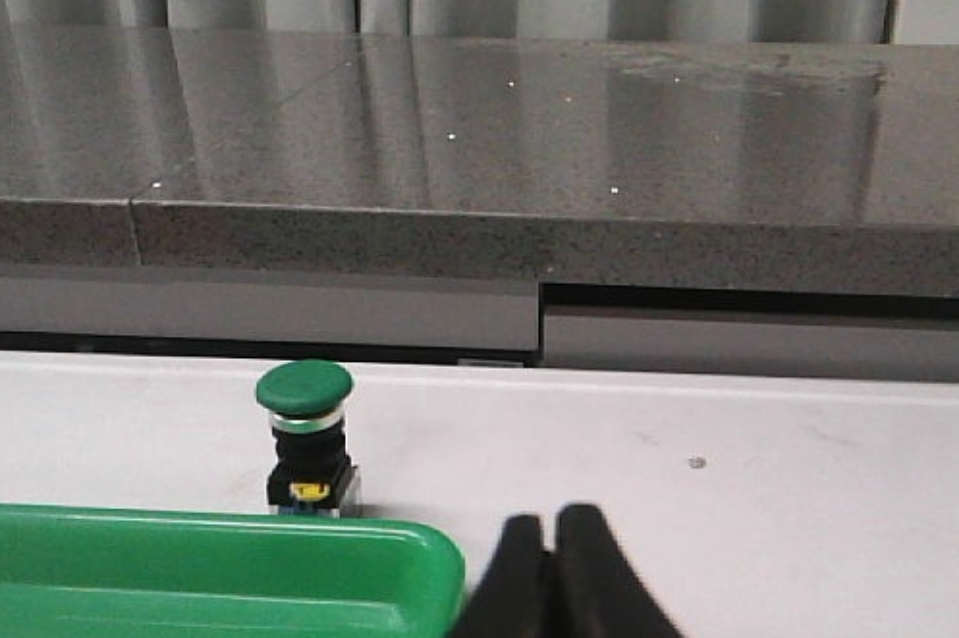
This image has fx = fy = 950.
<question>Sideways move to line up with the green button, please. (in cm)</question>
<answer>10cm to the left</answer>
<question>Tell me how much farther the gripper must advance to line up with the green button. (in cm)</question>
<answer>25cm</answer>
